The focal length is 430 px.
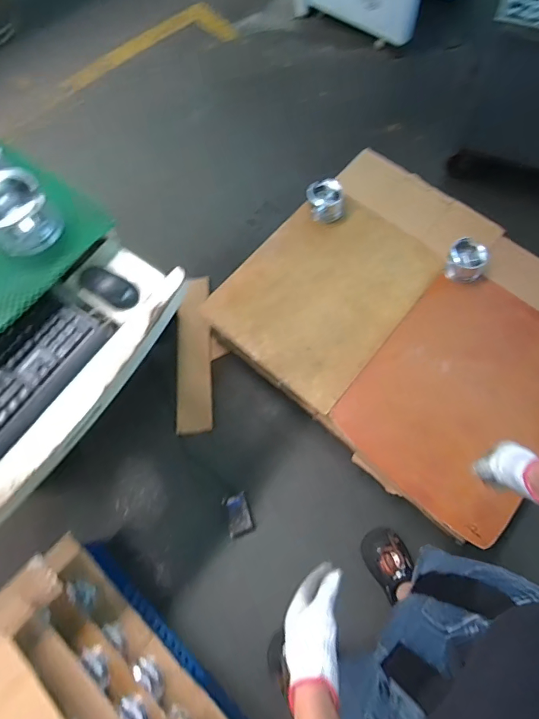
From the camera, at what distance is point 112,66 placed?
84.99 inches

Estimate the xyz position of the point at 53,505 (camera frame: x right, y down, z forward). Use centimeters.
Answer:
(-61.2, 40.7, 138.6)

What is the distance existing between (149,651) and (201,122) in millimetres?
1905

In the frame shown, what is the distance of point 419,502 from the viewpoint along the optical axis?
1.18m

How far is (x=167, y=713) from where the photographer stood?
3.472 ft

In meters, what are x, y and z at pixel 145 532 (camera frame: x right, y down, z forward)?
(-0.359, 0.501, 1.409)

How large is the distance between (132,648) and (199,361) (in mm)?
770

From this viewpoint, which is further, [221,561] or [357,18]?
[357,18]

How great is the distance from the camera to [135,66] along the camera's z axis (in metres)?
2.09

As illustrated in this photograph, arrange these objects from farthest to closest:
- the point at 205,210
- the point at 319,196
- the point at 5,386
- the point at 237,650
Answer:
the point at 205,210
the point at 319,196
the point at 237,650
the point at 5,386

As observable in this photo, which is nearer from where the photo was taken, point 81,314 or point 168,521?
point 81,314

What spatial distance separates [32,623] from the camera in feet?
3.22

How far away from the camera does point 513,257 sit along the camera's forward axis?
54.33 inches

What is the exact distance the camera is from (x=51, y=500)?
54.59 inches

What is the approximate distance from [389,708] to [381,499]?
2.948 feet

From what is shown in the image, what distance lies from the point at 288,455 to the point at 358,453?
235 mm

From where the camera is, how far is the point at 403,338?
1.30 metres

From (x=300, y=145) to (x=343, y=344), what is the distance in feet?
3.65

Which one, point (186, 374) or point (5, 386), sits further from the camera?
point (186, 374)

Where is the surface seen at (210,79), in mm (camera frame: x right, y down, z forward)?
(-280, -1336, 1957)

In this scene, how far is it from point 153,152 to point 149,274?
1.46 m

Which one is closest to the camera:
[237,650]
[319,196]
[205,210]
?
[237,650]

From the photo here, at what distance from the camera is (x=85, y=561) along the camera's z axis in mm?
1226
